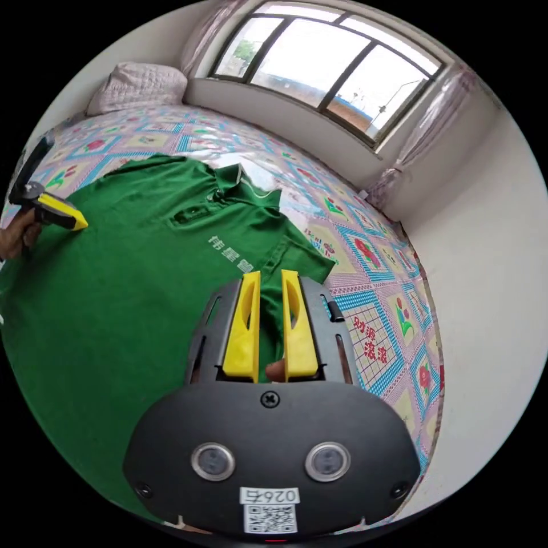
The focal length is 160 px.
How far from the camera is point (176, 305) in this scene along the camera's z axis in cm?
22.3

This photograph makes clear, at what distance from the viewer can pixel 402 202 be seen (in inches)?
51.49

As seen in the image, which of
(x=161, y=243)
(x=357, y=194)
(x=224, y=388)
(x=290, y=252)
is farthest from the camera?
(x=357, y=194)

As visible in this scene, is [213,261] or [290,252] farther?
[290,252]

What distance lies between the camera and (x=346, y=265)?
500 mm

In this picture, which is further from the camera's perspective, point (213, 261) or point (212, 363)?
point (213, 261)

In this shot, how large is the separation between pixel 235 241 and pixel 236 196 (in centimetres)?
16.5

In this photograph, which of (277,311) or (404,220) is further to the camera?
(404,220)

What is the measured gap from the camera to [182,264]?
0.261 meters

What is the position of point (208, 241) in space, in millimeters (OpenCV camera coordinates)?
(-138, -73, 311)

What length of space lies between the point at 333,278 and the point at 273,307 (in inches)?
8.88

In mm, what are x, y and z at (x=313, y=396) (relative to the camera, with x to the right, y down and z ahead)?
(13, 41, 45)

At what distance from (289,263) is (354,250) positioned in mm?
369

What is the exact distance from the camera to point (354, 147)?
1.202 m

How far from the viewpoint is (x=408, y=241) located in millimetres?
1233

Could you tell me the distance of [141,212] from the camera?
265mm

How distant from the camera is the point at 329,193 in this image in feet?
2.851

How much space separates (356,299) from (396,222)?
5.695 ft

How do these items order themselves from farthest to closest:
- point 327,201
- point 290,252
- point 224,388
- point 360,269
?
point 327,201 > point 360,269 > point 290,252 > point 224,388

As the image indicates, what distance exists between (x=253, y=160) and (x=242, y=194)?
42.1 centimetres

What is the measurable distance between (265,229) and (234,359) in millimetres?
380

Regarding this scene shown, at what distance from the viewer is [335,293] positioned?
0.398 metres

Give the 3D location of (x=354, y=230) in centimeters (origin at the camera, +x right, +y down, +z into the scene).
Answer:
(39.4, -22.9, 72.1)
